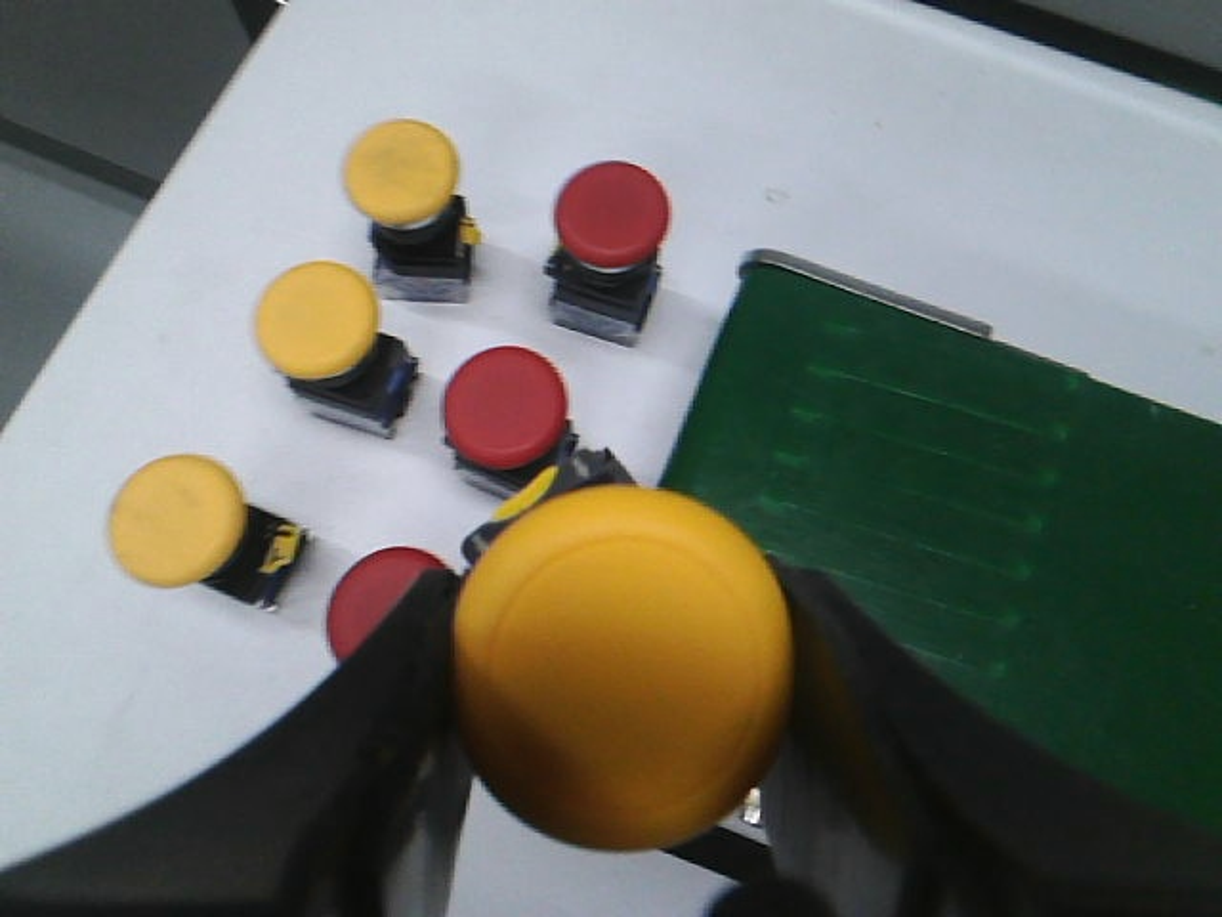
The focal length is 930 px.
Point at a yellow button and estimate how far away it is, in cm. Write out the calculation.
Pixel: (180, 511)
Edges: (109, 520), (245, 520)
Size in the image = 245 - 109 = 136 px
True size ~ 3.7 cm
Depth = focal length * true size / size in the image = 930 * 3.7 / 136 = 25.3 cm
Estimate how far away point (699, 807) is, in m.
0.10
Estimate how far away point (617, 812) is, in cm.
10.2
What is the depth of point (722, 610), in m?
0.10
